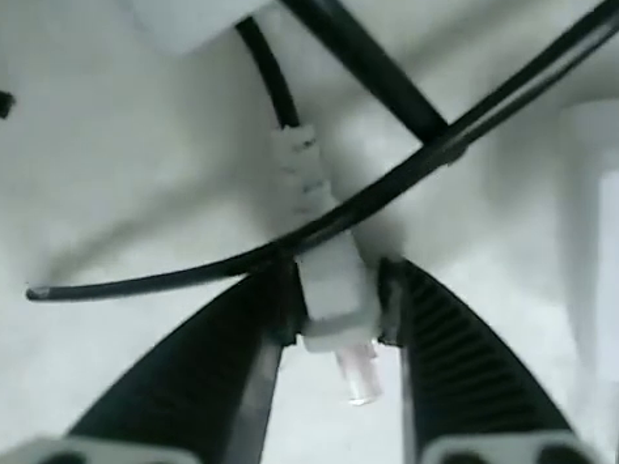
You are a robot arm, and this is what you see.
How big is the depth gap between point x=105, y=288 and point x=552, y=135? Give it in inches.
=> Estimated 1.1 in.
How big is the depth gap between the white two-prong plug near x=334, y=307 and point x=244, y=75? Give it in inches.
=> Estimated 0.8 in.
Range to point x=138, y=73? Give it in inches.
=> The depth is 4.0 in.
What distance is there between point x=138, y=73 and the white two-prong plug near x=334, y=307? Give it in inches.
=> Just about 2.3 in.
Based on this photo, what's the distance between point x=105, y=288 and point x=346, y=76? Give it in inches.
=> Close to 2.7 in.
What's the distance to point x=346, y=76 from the camera position? Give it in inches.
=> It's 3.9 in away.
How far is it from point x=244, y=75 over to point x=237, y=437? Give it in inches.
=> The distance is about 2.3 in.
